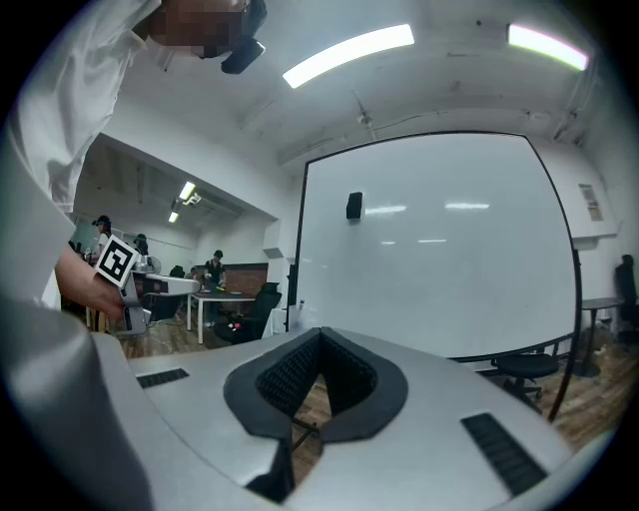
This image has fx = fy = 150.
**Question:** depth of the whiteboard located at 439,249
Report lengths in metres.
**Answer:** It's 0.43 m away.

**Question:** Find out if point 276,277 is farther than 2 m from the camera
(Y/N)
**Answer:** Y

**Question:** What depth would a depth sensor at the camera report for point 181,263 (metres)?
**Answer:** That's 4.69 m.

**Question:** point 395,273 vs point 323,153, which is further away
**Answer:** point 323,153

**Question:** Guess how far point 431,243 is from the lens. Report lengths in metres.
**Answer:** 0.45 m.

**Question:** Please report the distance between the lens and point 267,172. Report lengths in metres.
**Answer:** Estimated at 2.28 m.

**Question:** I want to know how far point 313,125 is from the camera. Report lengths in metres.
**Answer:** Looks like 1.87 m.

